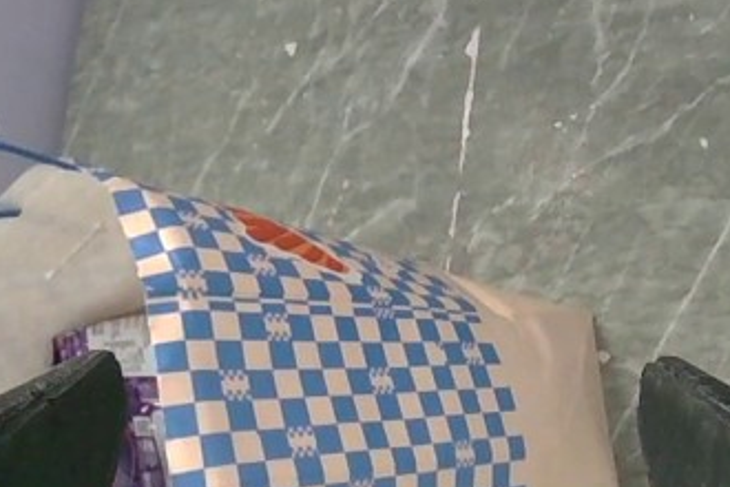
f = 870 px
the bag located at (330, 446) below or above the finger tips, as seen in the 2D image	below
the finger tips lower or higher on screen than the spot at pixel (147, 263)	lower
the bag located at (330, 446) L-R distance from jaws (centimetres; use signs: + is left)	2.8
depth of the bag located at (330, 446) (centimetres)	32.2
